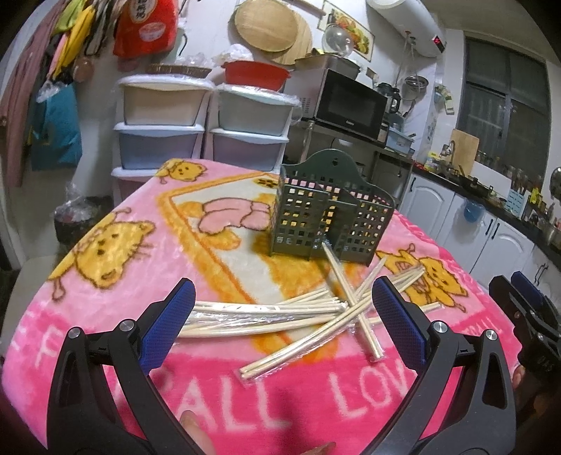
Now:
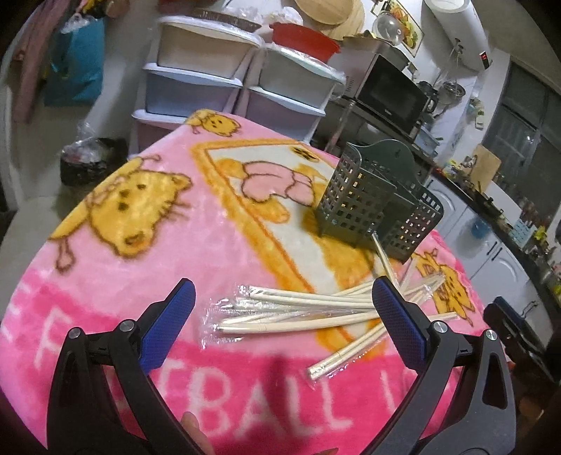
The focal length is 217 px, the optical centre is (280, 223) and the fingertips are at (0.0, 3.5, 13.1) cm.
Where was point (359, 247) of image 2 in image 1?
[313, 259]
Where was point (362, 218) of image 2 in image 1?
[306, 231]
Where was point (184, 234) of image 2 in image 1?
[146, 268]
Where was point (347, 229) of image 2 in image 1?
[294, 244]
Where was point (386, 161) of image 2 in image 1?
[325, 171]
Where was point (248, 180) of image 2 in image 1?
[205, 217]
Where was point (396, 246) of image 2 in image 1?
[353, 250]
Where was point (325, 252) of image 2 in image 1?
[273, 268]
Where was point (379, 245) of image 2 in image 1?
[331, 253]
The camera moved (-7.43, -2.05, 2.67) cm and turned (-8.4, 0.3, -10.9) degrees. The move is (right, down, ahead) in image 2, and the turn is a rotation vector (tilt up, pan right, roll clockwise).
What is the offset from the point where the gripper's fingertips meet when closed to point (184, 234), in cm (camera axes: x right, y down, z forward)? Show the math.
Match in image 1: (146, 268)
Lens distortion: too large to triangulate
Estimated depth: about 19.8 cm
Right of the camera: about -9.4 cm
Down from the camera: about 1.1 cm
From the fingertips = (right, down, depth) - fingertips = (-9.4, 1.1, 19.8) - (0.0, 3.5, 13.1) = (-9.4, -2.4, 6.7) cm
Between the fingers? no
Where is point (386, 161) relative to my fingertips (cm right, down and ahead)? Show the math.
Match in image 1: (325, 171)
Lens distortion: too large to triangulate
Estimated depth: about 29.6 cm
Right of the camera: about 16.5 cm
Down from the camera: about -9.6 cm
From the fingertips = (right, down, depth) - fingertips = (16.5, -9.6, 29.6) - (0.0, 3.5, 13.1) = (16.5, -13.1, 16.5) cm
Between the fingers? no
